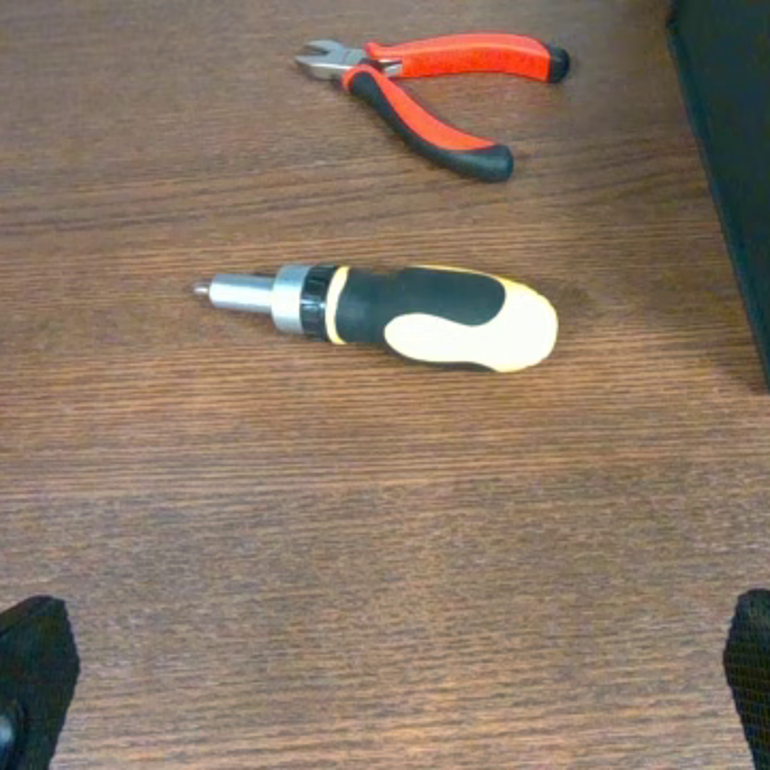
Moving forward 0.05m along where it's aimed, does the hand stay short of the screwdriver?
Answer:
Yes
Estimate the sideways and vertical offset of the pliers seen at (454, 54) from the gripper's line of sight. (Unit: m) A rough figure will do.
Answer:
Right by 0.02m; up by 0.07m
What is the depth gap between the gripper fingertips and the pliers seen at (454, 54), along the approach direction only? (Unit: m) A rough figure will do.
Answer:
0.24m
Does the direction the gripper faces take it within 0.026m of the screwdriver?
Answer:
Yes
